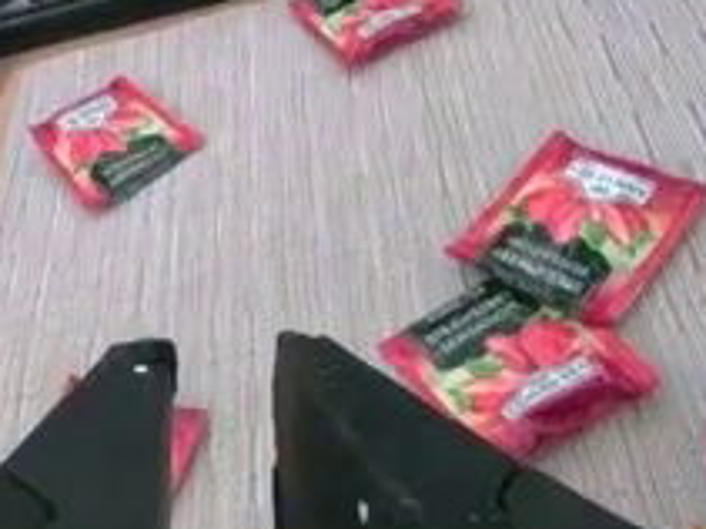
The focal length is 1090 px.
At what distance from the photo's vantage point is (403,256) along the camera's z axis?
1.440ft

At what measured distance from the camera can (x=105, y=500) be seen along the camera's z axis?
7.0cm

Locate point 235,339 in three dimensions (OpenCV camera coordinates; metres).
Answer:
(-0.047, 0.029, 0.427)

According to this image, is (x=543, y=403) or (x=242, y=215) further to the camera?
(x=242, y=215)

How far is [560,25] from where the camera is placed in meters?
0.511

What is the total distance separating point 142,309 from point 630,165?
7.77 inches

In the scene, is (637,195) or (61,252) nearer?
(637,195)

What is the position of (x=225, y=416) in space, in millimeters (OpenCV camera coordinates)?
(-48, 56, 403)

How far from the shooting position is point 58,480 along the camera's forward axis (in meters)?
0.072

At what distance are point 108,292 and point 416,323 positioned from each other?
0.134 m

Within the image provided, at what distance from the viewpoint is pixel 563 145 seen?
449mm

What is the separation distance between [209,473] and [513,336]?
11.6 cm

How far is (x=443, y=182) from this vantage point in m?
0.462

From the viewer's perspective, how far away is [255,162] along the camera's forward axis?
495mm

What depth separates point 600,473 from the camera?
0.362 m

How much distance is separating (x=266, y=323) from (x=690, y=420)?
0.495 ft

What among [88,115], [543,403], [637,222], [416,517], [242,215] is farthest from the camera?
[88,115]

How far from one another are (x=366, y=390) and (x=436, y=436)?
1.0 centimetres

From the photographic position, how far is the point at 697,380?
1.243 feet

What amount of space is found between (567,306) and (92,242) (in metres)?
0.207

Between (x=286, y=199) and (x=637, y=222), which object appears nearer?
(x=637, y=222)

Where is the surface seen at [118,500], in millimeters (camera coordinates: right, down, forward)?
(-15, 15, 70)

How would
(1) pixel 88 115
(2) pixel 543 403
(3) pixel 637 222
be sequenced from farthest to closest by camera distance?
1. (1) pixel 88 115
2. (3) pixel 637 222
3. (2) pixel 543 403
